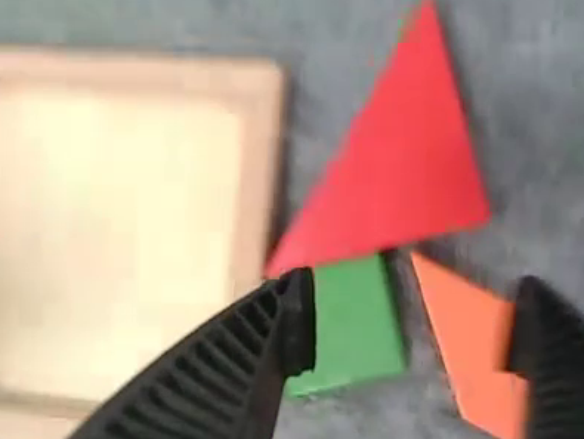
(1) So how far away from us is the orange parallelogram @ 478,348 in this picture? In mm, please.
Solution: 182 millimeters
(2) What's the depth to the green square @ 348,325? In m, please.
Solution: 0.190 meters
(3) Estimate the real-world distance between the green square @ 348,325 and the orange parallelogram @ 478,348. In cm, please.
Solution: 3.7 centimeters
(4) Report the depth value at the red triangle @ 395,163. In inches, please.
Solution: 7.6 inches
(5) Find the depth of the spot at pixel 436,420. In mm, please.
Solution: 192 millimeters
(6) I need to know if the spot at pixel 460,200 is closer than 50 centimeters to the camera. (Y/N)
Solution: Y
